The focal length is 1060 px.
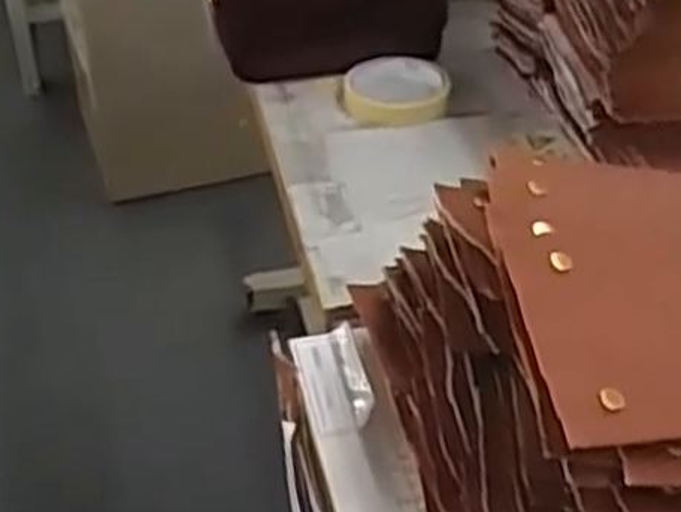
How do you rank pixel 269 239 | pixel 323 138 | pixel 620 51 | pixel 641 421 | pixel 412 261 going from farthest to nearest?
pixel 269 239 > pixel 323 138 > pixel 620 51 > pixel 412 261 > pixel 641 421

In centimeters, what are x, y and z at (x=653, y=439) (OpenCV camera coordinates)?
(12.7, 7.5, 42.5)

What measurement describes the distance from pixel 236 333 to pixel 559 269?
1.250 meters

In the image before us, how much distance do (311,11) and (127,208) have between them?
1080mm

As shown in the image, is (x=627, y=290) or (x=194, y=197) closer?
(x=627, y=290)

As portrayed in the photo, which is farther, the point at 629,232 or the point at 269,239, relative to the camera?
the point at 269,239

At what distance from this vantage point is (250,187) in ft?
5.955

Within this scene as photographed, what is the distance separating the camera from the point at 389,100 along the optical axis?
86.7 cm

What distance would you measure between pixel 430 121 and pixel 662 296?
396mm

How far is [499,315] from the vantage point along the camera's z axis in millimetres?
514

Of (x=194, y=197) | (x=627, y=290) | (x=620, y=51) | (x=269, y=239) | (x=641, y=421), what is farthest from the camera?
(x=194, y=197)

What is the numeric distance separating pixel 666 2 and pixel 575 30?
0.315 feet

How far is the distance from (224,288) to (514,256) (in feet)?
4.198

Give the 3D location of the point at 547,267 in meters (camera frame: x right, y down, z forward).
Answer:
(0.093, 0.005, 0.473)

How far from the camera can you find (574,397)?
1.397 ft

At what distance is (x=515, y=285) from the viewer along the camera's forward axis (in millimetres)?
473

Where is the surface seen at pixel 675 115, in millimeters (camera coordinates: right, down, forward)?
(231, -97, 715)

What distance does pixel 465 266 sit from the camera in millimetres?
577

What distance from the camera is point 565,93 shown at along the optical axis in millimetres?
773

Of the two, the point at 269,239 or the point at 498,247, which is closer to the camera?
the point at 498,247

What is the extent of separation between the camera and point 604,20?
0.704 meters

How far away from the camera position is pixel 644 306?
46.5 centimetres

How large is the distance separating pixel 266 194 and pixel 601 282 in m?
1.322
